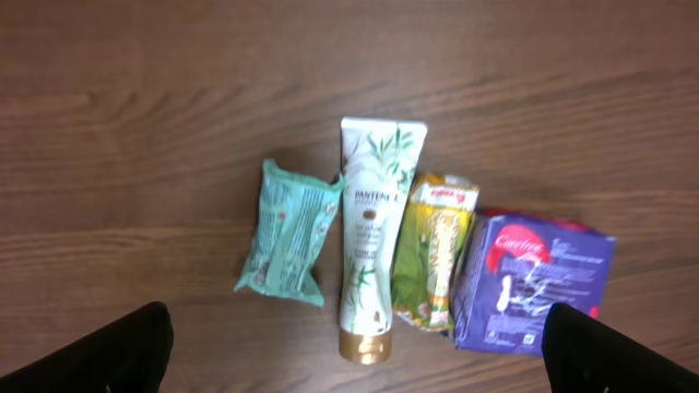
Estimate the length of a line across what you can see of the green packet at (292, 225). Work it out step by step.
True size: about 10.9 cm
Edge pixels: (279, 296), (302, 175)
Size in the image = sqrt((302 - 279)^2 + (296 - 175)^2) = 123 px
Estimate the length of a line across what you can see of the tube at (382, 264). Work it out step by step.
True size: about 21.1 cm
Edge pixels: (382, 360), (383, 120)
Size in the image = sqrt((383 - 382)^2 + (360 - 120)^2) = 240 px
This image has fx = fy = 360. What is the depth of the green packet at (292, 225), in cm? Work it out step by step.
Depth = focal length * true size / size in the image = 360 * 10.9 / 123 = 31.9 cm
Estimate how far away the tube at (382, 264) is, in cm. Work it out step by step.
Depth = focal length * true size / size in the image = 360 * 21.1 / 240 = 31.7 cm
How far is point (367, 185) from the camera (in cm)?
30.5
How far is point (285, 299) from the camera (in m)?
0.34
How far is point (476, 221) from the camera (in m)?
0.30
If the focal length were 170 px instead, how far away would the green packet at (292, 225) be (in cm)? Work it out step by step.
Depth = focal length * true size / size in the image = 170 * 10.9 / 123 = 15.1 cm
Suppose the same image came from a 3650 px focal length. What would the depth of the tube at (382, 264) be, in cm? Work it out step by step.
Depth = focal length * true size / size in the image = 3650 * 21.1 / 240 = 320.9 cm
